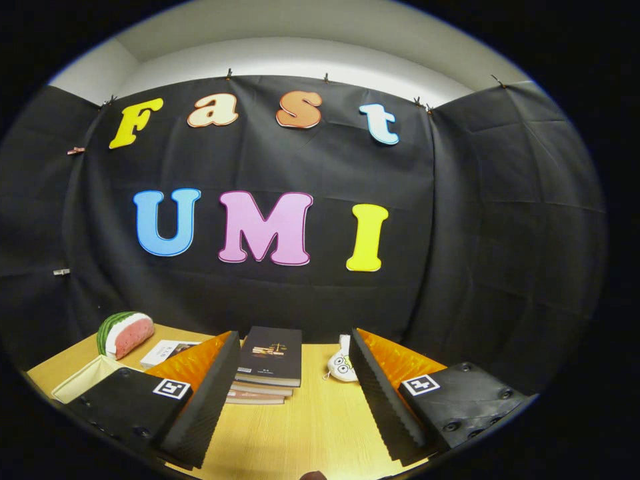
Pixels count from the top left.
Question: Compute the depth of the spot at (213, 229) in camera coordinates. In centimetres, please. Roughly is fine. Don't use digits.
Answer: seventy-seven centimetres

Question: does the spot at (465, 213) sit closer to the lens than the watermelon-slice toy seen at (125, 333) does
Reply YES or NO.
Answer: NO

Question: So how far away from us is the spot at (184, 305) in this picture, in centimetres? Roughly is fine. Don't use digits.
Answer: seventy-four centimetres

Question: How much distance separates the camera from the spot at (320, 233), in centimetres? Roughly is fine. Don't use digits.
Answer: eighty-seven centimetres

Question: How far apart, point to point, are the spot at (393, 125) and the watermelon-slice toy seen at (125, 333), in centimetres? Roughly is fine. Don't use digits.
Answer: one hundred fifty-two centimetres

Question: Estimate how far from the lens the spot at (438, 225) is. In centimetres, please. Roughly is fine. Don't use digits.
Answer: ninety-nine centimetres

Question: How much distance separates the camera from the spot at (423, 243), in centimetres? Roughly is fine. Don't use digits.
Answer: one hundred one centimetres

